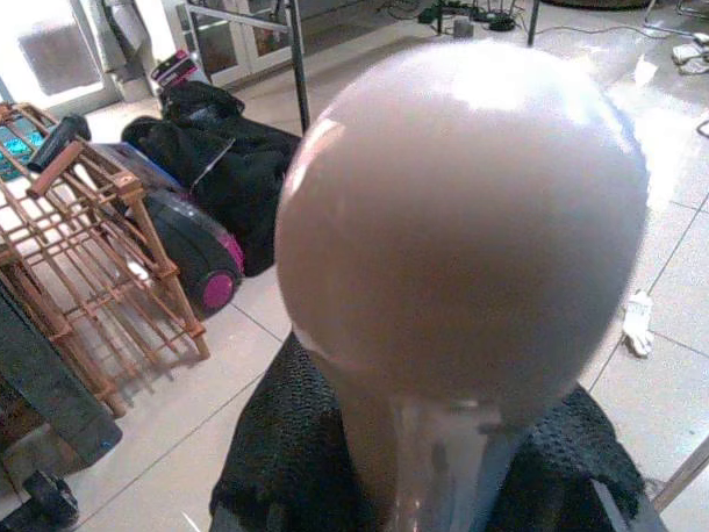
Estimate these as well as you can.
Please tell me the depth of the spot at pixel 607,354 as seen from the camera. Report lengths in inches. 38.9 inches
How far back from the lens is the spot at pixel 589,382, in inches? 37.1 inches
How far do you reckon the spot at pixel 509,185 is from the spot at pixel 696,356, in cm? 117.3 centimeters
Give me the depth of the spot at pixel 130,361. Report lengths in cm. 105.1 centimeters
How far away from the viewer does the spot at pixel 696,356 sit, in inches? 38.4 inches
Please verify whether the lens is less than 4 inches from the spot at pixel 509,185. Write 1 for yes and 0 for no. 1
